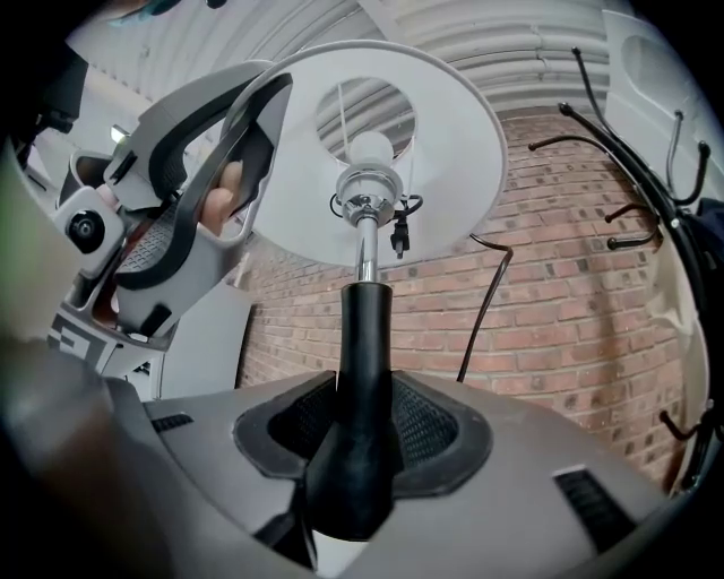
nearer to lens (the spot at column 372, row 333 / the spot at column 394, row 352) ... the spot at column 372, row 333
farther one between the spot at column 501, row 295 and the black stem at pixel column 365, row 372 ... the spot at column 501, row 295
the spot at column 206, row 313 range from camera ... 87.2 centimetres
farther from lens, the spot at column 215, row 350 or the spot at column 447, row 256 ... the spot at column 215, row 350
